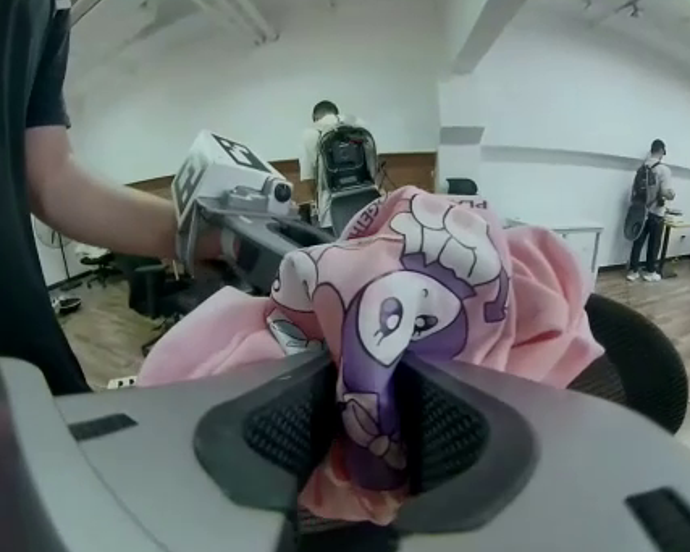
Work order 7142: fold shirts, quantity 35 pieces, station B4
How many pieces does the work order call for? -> The work order calls for 35 pieces.
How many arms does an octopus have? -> An octopus has eight arms.
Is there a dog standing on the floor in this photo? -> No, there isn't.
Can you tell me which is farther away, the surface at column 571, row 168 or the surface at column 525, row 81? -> surface at column 571, row 168
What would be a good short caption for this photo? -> Grippers holding a pink printed garment in an office
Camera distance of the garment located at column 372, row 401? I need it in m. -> 0.09
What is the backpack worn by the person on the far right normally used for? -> Carrying belongings on the back
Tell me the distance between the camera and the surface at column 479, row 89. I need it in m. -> 1.60
